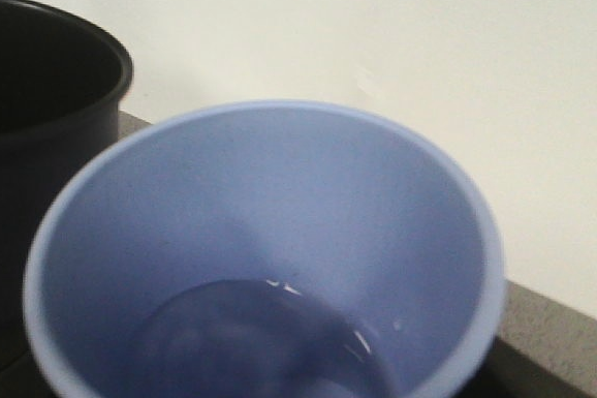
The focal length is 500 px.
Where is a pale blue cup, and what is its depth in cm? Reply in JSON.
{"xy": [318, 196], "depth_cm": 14.7}
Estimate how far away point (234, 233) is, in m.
0.15
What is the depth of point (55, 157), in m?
0.17
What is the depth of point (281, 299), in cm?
15.5
